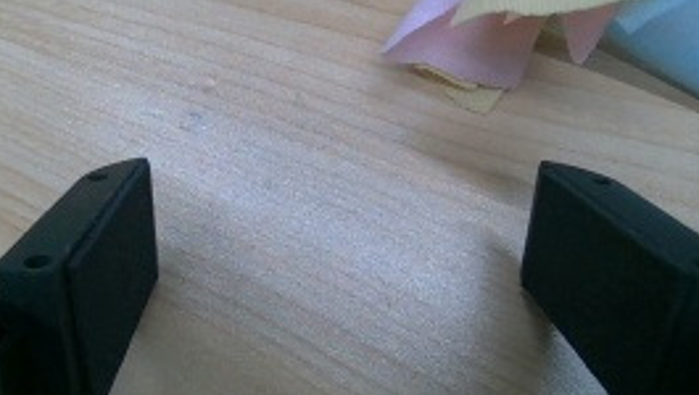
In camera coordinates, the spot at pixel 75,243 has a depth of 6.0 centimetres.
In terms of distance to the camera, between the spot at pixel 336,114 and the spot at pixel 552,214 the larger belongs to the spot at pixel 336,114.
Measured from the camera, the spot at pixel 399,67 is 12.9 centimetres away.
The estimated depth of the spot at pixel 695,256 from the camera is 6.6 centimetres.
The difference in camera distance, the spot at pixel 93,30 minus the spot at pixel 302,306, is 2.4 centimetres.
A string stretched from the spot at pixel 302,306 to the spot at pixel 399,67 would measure 5.9 centimetres.
